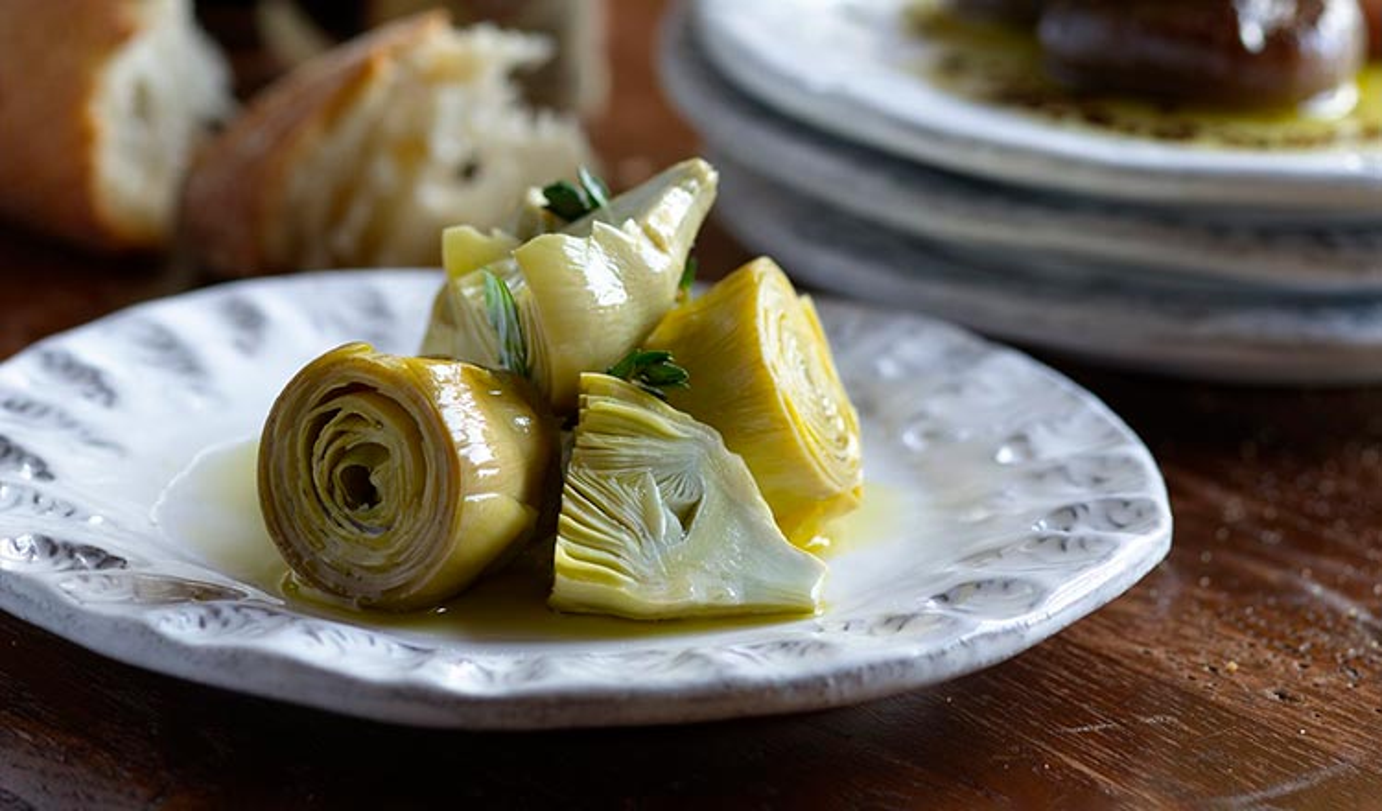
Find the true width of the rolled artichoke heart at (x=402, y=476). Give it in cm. 4.2 centimetres.
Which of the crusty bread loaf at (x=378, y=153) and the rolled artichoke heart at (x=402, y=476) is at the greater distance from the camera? The crusty bread loaf.
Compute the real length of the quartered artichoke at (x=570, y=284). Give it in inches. 1.9 inches.
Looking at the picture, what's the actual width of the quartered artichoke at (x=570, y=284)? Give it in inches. 1.0 inches.
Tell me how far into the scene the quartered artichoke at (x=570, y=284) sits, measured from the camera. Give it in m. 0.419 metres.
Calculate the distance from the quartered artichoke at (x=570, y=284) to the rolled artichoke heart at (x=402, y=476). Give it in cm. 3.7 centimetres.
